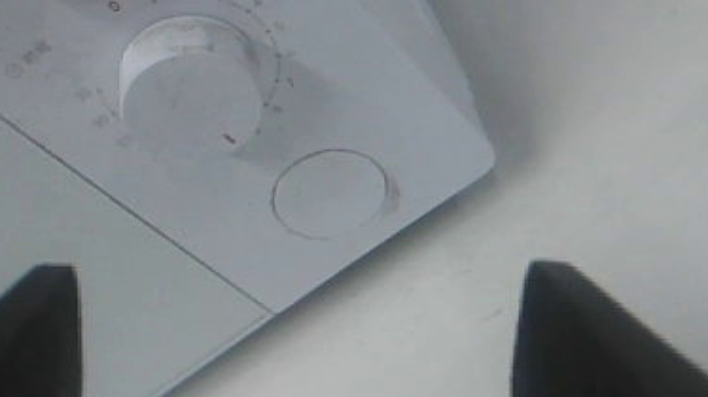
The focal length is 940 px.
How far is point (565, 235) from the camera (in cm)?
27.8
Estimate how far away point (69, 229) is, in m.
0.281
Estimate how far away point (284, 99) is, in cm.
26.3
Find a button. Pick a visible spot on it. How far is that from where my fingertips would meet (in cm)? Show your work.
Where the fingertips would meet: at (295, 330), depth: about 12.0 cm
Button: at (328, 193), depth: about 28.5 cm
Forward = object depth - fingertip depth = 28.5 - 12.0 = 16.5 cm
Right of the fingertips: about 1.0 cm
Down from the fingertips: about 0.2 cm
Total distance = sqrt(forward^2 + right^2 + down^2) = sqrt(16.5^2 + 1.0^2 + 0.2^2) = 16.5 cm
